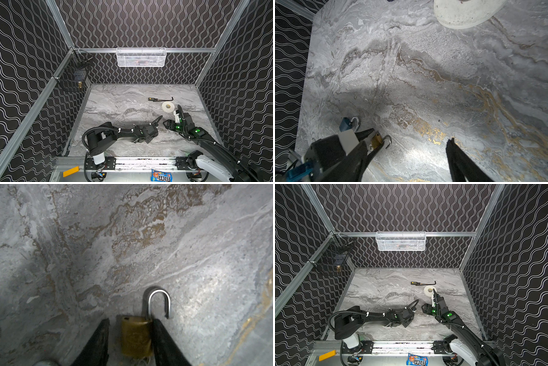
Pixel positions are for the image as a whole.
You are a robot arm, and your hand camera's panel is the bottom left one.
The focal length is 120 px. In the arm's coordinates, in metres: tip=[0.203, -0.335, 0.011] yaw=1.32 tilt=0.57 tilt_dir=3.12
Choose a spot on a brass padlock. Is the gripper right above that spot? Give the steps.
Brass padlock: pixel (136, 337)
Going straight down, the gripper lands at: (130, 329)
Error right in the picture ≈ 0.004 m
Error up in the picture ≈ -0.004 m
Picture right, in the arm's axes = (cos(yaw), sin(yaw)) = (cos(1.32), sin(1.32)) = (0.248, 0.969)
Picture up, in the arm's axes = (-sin(yaw), cos(yaw)) = (-0.969, 0.248)
Move = error right × picture right + error up × picture up = 0.004 × (0.248, 0.969) + (-0.004) × (-0.969, 0.248) = (0.005, 0.003) m
Target = tip + move = (0.203, -0.335) + (0.005, 0.003) = (0.208, -0.332) m
Distance to move = √(0.005² + 0.003²) = 0.006 m
Lined up (within 0.02 m)? 0.006 < 0.02, so yes
